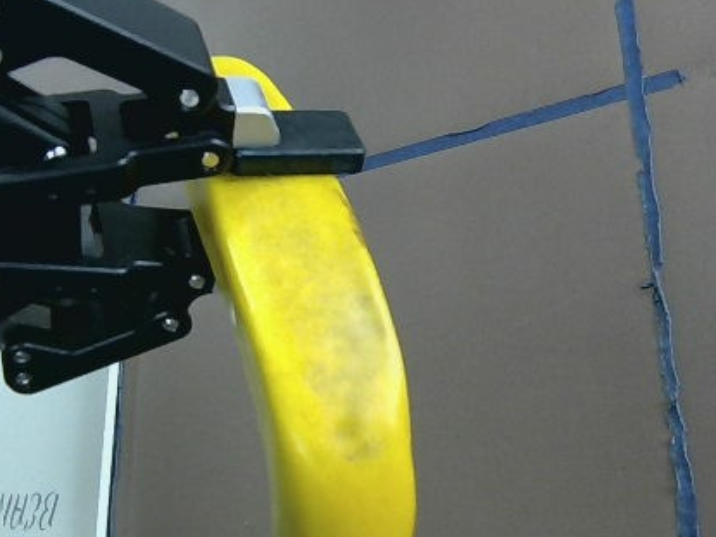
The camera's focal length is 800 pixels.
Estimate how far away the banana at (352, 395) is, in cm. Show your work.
Physical size ≈ 3.8 cm
Endpoints: (257, 413), (406, 385)
Size in pixels = sqrt((406 - 257)^2 + (413 - 385)^2) = 152 px
Depth = focal length * physical size / size in pixels = 800 * 3.8 / 152 = 20.0 cm
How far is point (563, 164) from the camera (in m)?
0.45
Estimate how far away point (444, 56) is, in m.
0.52
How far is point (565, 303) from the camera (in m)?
0.43
